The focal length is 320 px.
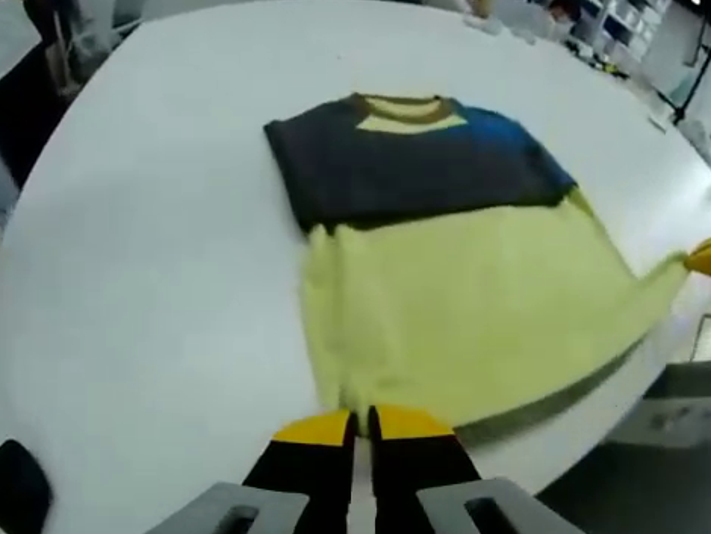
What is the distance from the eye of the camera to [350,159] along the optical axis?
286 mm

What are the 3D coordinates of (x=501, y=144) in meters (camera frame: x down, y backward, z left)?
(-0.149, -0.344, -0.179)

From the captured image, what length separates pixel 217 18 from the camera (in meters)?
0.58

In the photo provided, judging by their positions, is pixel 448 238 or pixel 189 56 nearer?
pixel 448 238

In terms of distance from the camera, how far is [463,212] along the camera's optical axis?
0.28 m

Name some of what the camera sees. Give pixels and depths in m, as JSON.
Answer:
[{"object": "white table", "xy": [156, 203], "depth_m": 0.246}]

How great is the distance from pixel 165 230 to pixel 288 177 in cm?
11.4

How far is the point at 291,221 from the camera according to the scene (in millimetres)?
250

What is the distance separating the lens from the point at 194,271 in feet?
0.71

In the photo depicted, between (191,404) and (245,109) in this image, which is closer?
(191,404)

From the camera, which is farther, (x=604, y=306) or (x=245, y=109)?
(x=245, y=109)

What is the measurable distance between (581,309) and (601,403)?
0.09 m

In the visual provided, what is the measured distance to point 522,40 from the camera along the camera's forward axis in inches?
33.08

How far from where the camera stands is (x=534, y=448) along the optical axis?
17.4 centimetres

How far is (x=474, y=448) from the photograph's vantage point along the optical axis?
17.3cm

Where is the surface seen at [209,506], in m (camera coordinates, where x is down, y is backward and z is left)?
(0.052, -0.050, 0.032)

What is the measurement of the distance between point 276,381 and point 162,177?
0.732 ft

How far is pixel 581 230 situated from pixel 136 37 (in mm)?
1032
